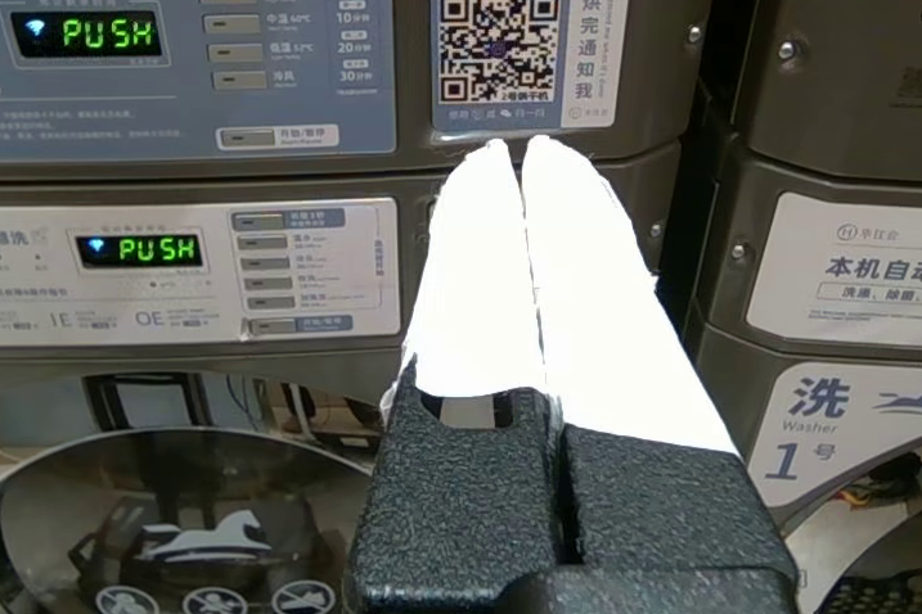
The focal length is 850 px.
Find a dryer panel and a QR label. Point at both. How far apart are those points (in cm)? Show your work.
Dryer panel: pixel (94, 64), depth ≈ 42.1 cm
QR label: pixel (503, 48), depth ≈ 43.6 cm
Gap in the image plane ≈ 20.5 cm
Depth gap = 43.6 - 42.1 = 1.5 cm
Total distance = sqrt(gap in the image plane^2 + depth gap^2) = sqrt(20.5^2 + 1.5^2) = 20.6 cm
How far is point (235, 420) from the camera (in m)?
0.589
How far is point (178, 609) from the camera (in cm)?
71.9
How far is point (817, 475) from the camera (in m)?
0.611
